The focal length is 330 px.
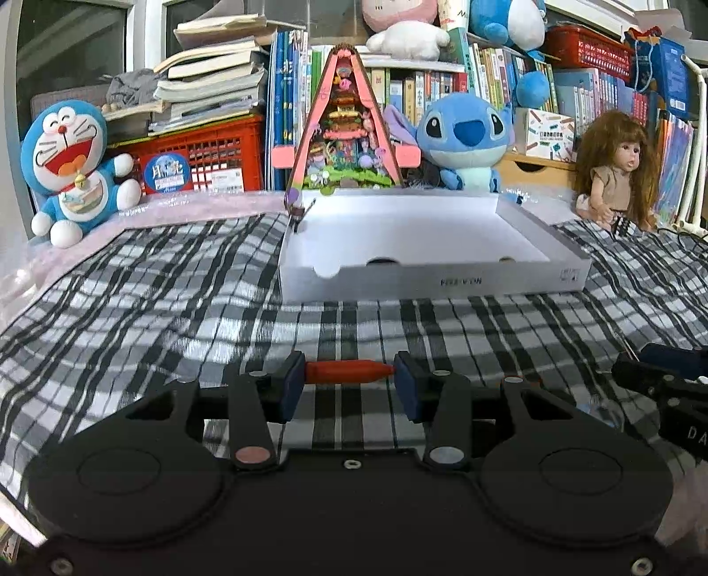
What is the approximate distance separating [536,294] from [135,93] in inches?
28.55

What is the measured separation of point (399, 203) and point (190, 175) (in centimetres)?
37.8

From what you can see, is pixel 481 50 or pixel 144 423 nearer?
pixel 144 423

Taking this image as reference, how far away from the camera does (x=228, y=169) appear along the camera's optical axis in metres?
0.529

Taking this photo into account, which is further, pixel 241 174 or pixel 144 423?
pixel 241 174

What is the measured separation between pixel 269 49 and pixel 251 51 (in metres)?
0.053

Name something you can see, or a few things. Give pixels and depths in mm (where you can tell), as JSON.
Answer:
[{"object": "blue cat plush", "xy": [73, 162]}, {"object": "blue alien plush", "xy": [465, 138], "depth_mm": 423}, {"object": "bookshelf", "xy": [443, 84], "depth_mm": 510}, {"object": "red crayon", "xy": [348, 371]}, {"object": "long-haired doll", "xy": [620, 173], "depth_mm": 439}, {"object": "triangular toy house", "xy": [346, 133], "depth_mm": 443}]

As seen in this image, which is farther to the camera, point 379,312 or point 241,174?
point 241,174

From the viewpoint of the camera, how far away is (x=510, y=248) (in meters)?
0.358

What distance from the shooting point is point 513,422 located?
0.067 meters

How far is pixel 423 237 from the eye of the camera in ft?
1.234

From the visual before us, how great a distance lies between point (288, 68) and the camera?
1.519 feet

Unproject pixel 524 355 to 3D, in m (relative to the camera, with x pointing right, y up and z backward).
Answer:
(0.124, -0.054, -0.209)

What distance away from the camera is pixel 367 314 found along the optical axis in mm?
252

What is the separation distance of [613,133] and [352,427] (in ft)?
2.031

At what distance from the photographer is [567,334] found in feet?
0.736

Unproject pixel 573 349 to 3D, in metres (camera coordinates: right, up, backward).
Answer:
(0.171, -0.054, -0.208)

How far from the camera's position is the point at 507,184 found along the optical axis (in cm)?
55.1
